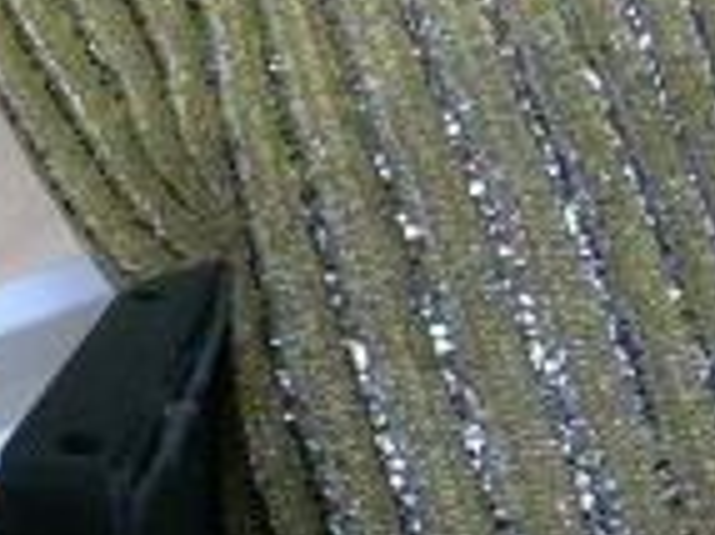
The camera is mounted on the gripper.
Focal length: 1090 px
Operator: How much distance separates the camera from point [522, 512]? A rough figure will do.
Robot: 0.08 m
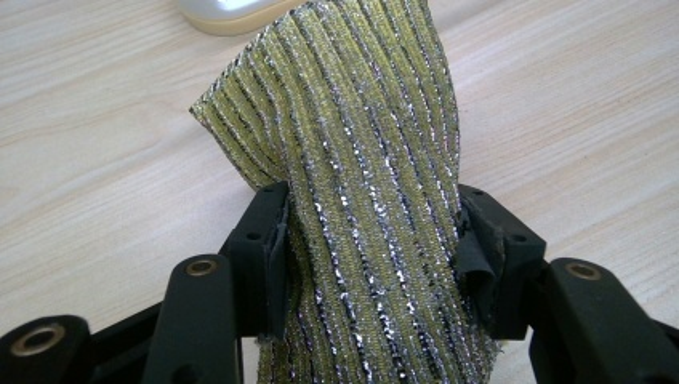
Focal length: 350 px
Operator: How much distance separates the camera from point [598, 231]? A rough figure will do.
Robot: 0.15 m
